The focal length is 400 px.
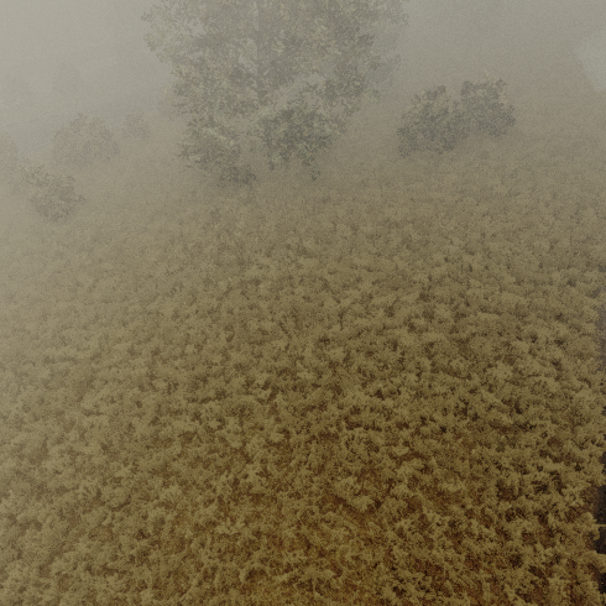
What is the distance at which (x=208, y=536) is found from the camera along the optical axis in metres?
9.67

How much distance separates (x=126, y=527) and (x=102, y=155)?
2782 centimetres

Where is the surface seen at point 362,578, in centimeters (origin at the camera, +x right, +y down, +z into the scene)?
(137, 642, 907)

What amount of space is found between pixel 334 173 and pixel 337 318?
38.3ft

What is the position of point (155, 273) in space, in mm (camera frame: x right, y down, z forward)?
(-6866, -1316, 17818)

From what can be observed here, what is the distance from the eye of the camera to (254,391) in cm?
1268

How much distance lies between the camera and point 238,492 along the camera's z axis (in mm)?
10535

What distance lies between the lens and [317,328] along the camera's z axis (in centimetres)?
1442

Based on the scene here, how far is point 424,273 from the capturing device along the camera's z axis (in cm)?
1705

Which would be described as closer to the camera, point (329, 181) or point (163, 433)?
point (163, 433)

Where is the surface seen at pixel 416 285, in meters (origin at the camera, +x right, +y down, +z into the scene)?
(4.40, -0.66, 16.18)

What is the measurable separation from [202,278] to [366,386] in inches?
338

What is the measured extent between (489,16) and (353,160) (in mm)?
33444

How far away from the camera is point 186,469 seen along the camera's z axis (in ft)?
35.7

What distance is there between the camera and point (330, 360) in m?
14.0

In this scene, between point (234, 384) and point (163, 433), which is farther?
point (234, 384)

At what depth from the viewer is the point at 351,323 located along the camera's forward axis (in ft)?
48.7

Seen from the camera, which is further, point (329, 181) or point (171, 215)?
point (329, 181)

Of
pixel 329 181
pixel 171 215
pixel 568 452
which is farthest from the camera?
pixel 329 181

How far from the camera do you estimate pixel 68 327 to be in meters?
15.9

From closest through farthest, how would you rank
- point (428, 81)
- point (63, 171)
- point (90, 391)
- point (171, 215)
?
1. point (90, 391)
2. point (171, 215)
3. point (63, 171)
4. point (428, 81)
